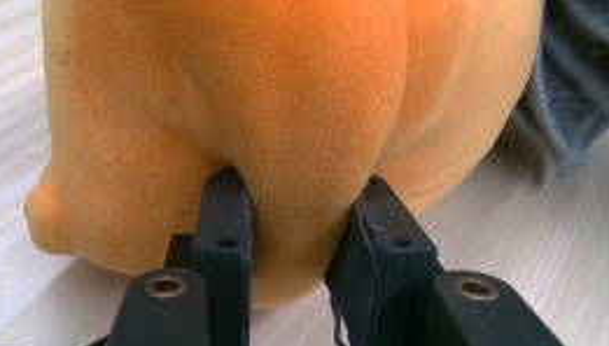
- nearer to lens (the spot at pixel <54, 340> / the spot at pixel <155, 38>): the spot at pixel <155, 38>
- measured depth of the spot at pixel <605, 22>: 17.9 centimetres
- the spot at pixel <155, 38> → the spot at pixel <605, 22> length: 15.8 centimetres
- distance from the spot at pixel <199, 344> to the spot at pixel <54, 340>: 9.3 centimetres
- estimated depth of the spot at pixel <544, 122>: 20.0 centimetres
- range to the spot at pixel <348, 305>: 9.0 centimetres
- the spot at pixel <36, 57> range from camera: 18.6 centimetres
